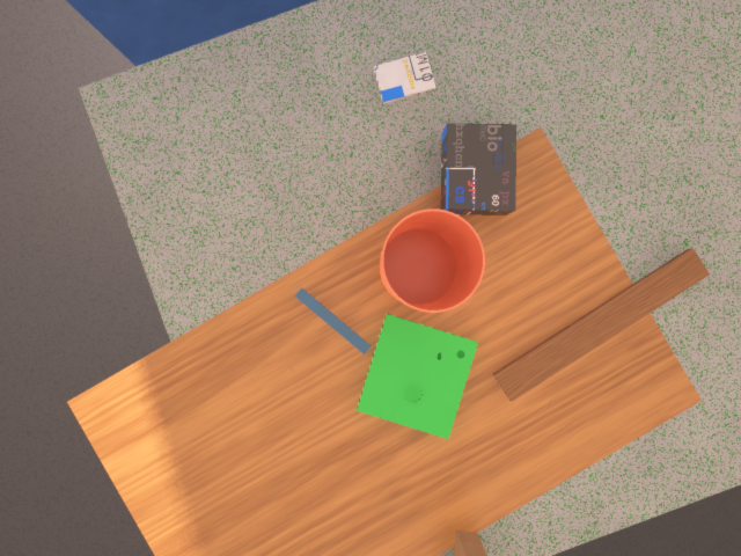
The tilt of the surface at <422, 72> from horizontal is 0°.
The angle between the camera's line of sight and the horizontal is 89°.
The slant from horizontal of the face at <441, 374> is 0°.
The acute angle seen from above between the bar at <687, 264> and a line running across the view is 32°.
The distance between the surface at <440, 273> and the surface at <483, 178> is 10 cm.
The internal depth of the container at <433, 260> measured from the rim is 11 cm.
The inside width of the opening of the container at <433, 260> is 7 cm.
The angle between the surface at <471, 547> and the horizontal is 90°.
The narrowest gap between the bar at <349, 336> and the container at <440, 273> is 5 cm.
